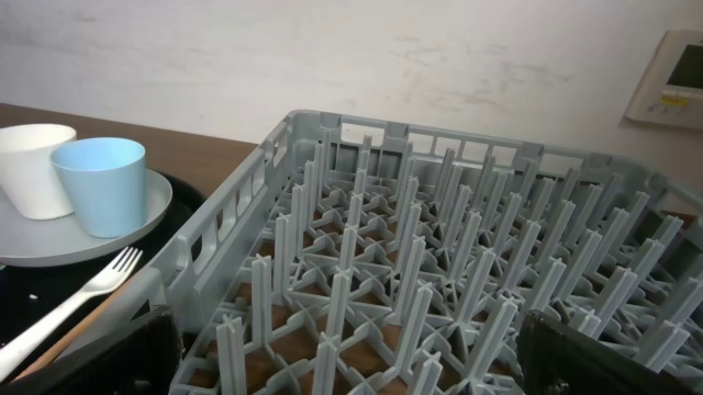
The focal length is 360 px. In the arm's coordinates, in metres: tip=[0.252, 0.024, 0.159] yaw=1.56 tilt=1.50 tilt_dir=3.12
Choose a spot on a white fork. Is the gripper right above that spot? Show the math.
White fork: at (113, 274)
Going straight down, the gripper lands: below the picture
Offset right in the picture ~ -0.196 m
Offset up in the picture ~ 0.179 m
Picture right, in the arm's axes = (cos(yaw), sin(yaw)) = (cos(1.56), sin(1.56)) = (0.011, 1.000)
Picture up, in the arm's axes = (-sin(yaw), cos(yaw)) = (-1.000, 0.011)
Move = offset right * picture right + offset up * picture up = -0.196 * (0.011, 1.000) + 0.179 * (-1.000, 0.011) = (-0.181, -0.194) m
New position = tip + move = (0.252, 0.024) + (-0.181, -0.194) = (0.071, -0.170) m
Length of the move = sqrt((-0.181)**2 + (-0.194)**2) = 0.265 m
Lined up (within 0.02 m)? 0.265 >= 0.02, so no
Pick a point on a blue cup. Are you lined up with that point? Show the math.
Blue cup: at (105, 215)
Going straight down, the gripper lands: below the picture
Offset right in the picture ~ -0.225 m
Offset up in the picture ~ 0.229 m
Picture right, in the arm's axes = (cos(yaw), sin(yaw)) = (cos(1.56), sin(1.56)) = (0.011, 1.000)
Picture up, in the arm's axes = (-sin(yaw), cos(yaw)) = (-1.000, 0.011)
Move = offset right * picture right + offset up * picture up = -0.225 * (0.011, 1.000) + 0.229 * (-1.000, 0.011) = (-0.231, -0.222) m
New position = tip + move = (0.252, 0.024) + (-0.231, -0.222) = (0.021, -0.198) m
Length of the move = sqrt((-0.231)**2 + (-0.222)**2) = 0.320 m
Lined up (within 0.02 m)? 0.320 >= 0.02, so no
